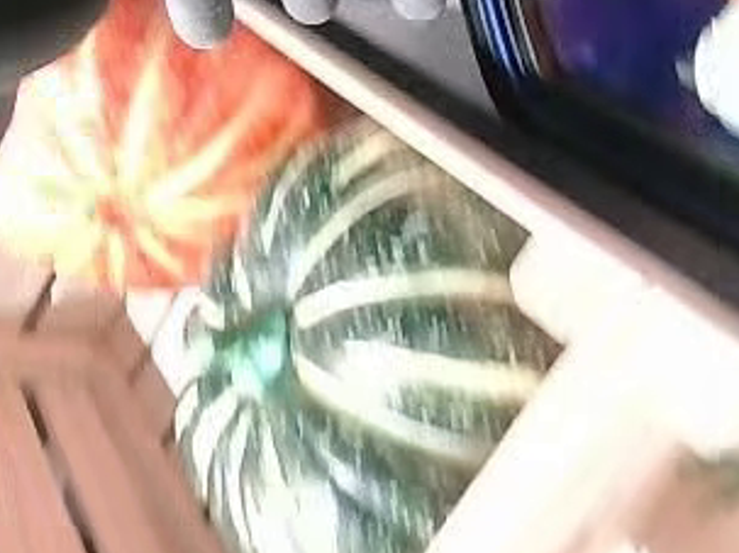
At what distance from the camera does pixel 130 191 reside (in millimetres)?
443

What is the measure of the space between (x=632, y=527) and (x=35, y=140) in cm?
38.3

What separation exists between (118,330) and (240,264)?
1.032 feet

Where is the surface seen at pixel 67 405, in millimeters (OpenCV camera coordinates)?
(-248, 104, 641)

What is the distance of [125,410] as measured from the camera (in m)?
0.652

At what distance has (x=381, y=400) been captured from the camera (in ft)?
1.064

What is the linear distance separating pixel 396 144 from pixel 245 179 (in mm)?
107

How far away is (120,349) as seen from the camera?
0.673 meters

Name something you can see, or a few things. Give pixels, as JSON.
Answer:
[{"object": "orange pumpkin", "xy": [130, 166]}, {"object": "green striped squash", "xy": [359, 371]}]

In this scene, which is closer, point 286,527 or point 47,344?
point 286,527

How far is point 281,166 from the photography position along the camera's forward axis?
0.405 metres

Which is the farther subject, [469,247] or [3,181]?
[3,181]

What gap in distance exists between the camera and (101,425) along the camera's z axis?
25.04 inches

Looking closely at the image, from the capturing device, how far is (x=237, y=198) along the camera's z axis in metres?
0.433

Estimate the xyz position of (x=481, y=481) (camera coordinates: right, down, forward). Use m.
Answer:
(0.042, 0.077, 0.300)

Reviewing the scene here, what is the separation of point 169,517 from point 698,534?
0.375 metres

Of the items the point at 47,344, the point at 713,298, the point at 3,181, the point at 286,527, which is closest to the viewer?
the point at 713,298

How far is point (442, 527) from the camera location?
31.3 cm
